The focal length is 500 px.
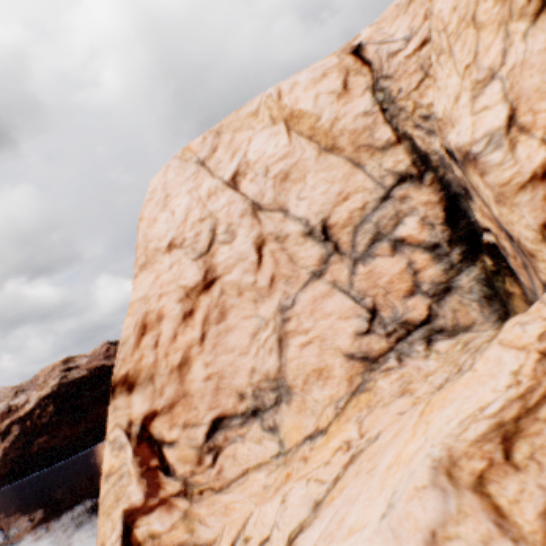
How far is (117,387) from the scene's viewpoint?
37316 mm

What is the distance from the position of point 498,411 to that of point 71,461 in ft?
251

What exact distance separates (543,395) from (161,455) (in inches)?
1041

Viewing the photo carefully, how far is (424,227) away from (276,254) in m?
10.2

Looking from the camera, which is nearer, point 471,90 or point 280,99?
point 471,90

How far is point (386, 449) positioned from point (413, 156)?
18.3 m

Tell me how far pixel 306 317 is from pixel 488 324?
10.2 metres

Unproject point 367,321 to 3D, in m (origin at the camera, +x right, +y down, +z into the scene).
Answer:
(5.36, 2.87, 31.85)

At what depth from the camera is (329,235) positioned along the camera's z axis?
34.8 metres

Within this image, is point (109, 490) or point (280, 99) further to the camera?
point (280, 99)

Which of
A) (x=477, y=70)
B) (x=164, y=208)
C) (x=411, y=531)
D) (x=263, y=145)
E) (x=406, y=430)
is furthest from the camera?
(x=164, y=208)

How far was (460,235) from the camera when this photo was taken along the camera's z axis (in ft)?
99.5

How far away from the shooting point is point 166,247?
41299mm

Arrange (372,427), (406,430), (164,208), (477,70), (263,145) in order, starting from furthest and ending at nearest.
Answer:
(164,208), (263,145), (372,427), (477,70), (406,430)

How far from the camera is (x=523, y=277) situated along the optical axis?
82.5ft

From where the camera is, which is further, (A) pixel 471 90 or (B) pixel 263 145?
(B) pixel 263 145

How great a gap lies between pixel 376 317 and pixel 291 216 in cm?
960

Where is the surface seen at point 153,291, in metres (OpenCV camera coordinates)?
(-9.84, 1.48, 39.71)

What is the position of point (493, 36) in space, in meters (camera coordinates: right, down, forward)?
(8.38, -9.31, 21.27)

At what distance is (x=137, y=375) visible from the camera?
37317 millimetres

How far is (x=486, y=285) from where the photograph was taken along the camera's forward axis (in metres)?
29.7

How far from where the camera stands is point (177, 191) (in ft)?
141

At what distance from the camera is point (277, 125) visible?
38.9 meters
